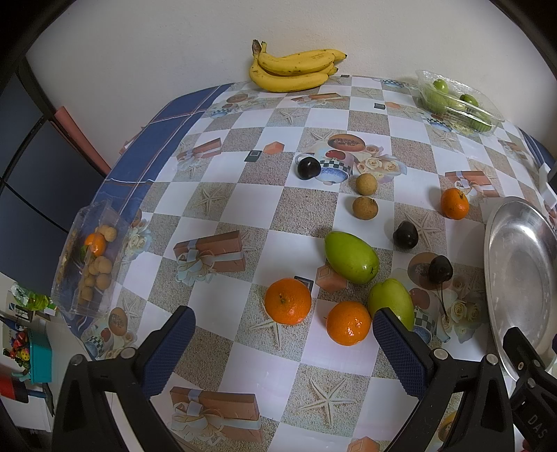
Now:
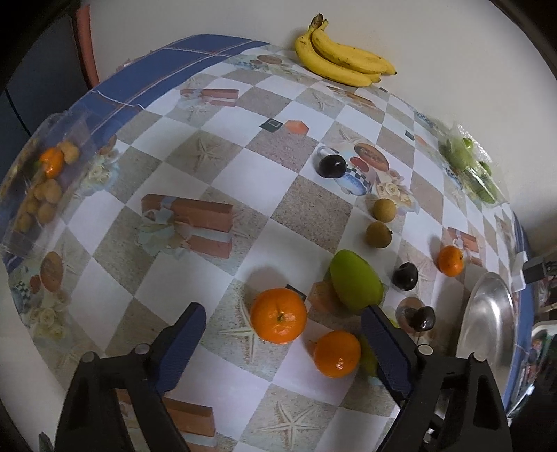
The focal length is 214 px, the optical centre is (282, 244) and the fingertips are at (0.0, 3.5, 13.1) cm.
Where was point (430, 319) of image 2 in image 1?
[446, 269]
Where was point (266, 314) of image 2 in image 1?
[272, 301]
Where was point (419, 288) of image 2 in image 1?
[428, 242]
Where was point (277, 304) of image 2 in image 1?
[277, 291]
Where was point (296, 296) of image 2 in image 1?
[297, 281]
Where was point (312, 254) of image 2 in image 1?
[310, 245]
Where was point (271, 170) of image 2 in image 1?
[261, 192]
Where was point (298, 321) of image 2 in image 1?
[299, 299]
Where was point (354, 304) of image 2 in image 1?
[352, 275]
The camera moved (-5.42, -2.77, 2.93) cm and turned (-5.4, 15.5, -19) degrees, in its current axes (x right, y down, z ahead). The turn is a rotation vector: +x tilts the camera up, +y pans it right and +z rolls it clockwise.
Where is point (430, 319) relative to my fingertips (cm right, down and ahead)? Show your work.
Match in image 1: (446, 269)
Lens distortion: too large to triangulate
Depth ≈ 16.4 cm
Right of the camera ≈ 14.5 cm
Down from the camera ≈ 7.3 cm
From the fingertips = (right, down, depth) - fingertips = (14.5, 7.3, 16.4) - (0.0, 3.5, 13.1) = (14.5, 3.8, 3.3) cm
Between the fingers? no
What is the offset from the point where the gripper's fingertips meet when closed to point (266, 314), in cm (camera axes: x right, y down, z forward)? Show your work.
Match in image 1: (272, 301)
Lens distortion: small
Corrected for the turn = (272, 301) rotated by (5.4, -15.5, 19) degrees = (198, 267)
Disparity in x = 198 - 266 = -68 px
Pixels from centre = 198 - 282 = -84 px
Depth = (focal length * move right - pixels from centre * move ahead) / disparity = (214 * (-5.42) - (-84) * 2.93) / (-68) = (-1159.88 - (-246.12)) / (-68) = -913.76 / (-68) = 13.4 cm
Right of the camera = (x - centre x) * depth / focal length = (266 - 282) * 13.4 / 214 = -1.0 cm
Down from the camera = (y - centre y) * depth / focal length = (314 - 244) * 13.4 / 214 = 4.4 cm
From the fingertips = (right, down, depth) - fingertips = (-1.0, 4.4, 13.4) - (0.0, 3.5, 13.1) = (-1.0, 0.9, 0.3) cm
Between the fingers? maybe
